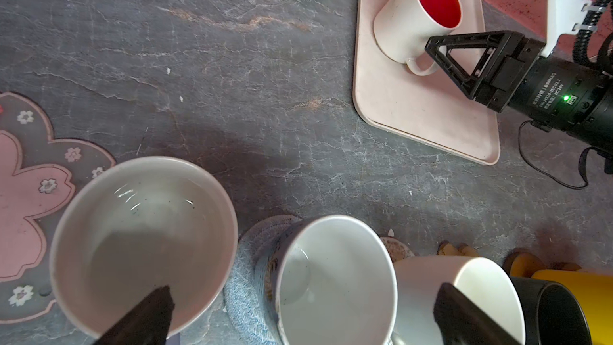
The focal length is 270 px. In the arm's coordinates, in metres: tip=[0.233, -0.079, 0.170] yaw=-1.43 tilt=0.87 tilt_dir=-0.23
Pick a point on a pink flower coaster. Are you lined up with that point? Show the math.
Pink flower coaster: pixel (6, 176)
Spot straight below the gripper: (228, 268)
Error right in the picture ≈ -0.162 m
Error up in the picture ≈ 0.062 m
Picture right, in the arm's axes = (cos(yaw), sin(yaw)) = (cos(-1.43), sin(-1.43)) = (0.140, -0.990)
Picture up, in the arm's axes = (-sin(yaw), cos(yaw)) = (0.990, 0.140)
Move = error right · picture right + error up · picture up = -0.162 · (0.140, -0.990) + 0.062 · (0.990, 0.140) = (0.039, 0.169) m
Target = tip + move = (0.233, -0.079) + (0.039, 0.169) = (0.272, 0.090) m
Distance to move = √(0.039² + 0.169²) = 0.173 m
Lined up (within 0.02 m)? 0.173 ≥ 0.02, so no
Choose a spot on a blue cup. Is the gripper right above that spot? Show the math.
Blue cup: pixel (323, 272)
Spot straight below the gripper: (228, 268)
Error right in the picture ≈ 0.080 m
Error up in the picture ≈ -0.004 m
Picture right, in the arm's axes = (cos(yaw), sin(yaw)) = (cos(-1.43), sin(-1.43)) = (0.140, -0.990)
Picture up, in the arm's axes = (-sin(yaw), cos(yaw)) = (0.990, 0.140)
Move = error right · picture right + error up · picture up = 0.080 · (0.140, -0.990) + (-0.004) · (0.990, 0.140) = (0.007, -0.080) m
Target = tip + move = (0.233, -0.079) + (0.007, -0.080) = (0.240, -0.159) m
Distance to move = √(0.007² + (-0.080)²) = 0.080 m
Lined up (within 0.02 m)? 0.080 ≥ 0.02, so no
